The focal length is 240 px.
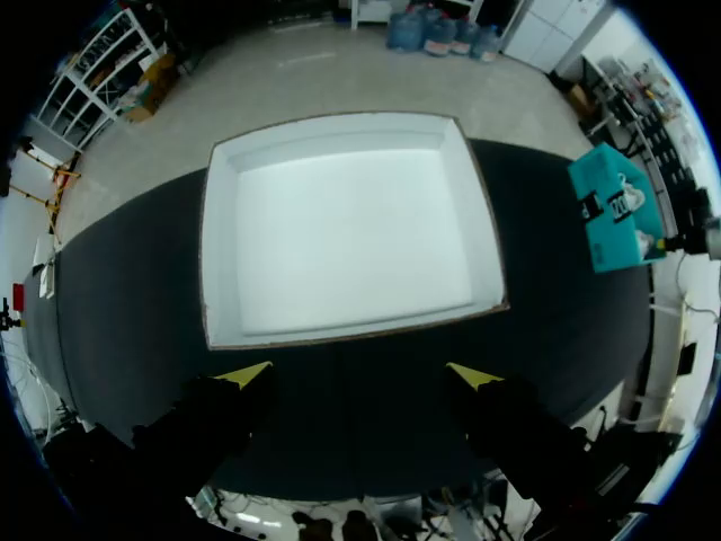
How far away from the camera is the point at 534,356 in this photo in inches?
13.85

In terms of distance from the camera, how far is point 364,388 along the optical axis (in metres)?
0.339

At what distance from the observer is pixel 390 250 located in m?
0.361

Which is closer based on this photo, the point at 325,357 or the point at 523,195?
the point at 325,357

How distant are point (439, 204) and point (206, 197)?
0.356 m

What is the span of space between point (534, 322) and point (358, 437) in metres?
0.378

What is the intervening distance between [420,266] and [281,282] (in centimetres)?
21.7

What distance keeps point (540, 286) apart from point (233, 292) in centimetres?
54.2

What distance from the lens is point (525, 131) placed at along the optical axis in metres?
0.478

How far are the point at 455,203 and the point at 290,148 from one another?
11.38 inches

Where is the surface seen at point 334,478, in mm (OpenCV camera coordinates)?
(-50, 370, 319)

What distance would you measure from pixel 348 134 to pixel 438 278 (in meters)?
0.267

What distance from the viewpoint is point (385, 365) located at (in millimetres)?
344

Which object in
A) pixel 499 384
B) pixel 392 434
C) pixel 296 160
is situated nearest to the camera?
pixel 499 384

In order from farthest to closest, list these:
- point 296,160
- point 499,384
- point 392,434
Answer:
point 296,160
point 392,434
point 499,384

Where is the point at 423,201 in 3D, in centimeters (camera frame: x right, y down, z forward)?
(10.2, -12.5, 37.1)

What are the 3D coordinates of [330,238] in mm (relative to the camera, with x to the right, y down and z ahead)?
(-47, -59, 360)

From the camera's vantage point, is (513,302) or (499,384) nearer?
(499,384)

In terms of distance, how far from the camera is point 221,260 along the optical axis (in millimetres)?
296

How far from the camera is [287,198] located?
1.193ft

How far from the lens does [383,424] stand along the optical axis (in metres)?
0.334

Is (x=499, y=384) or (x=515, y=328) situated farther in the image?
(x=515, y=328)

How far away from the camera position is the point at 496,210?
1.234ft
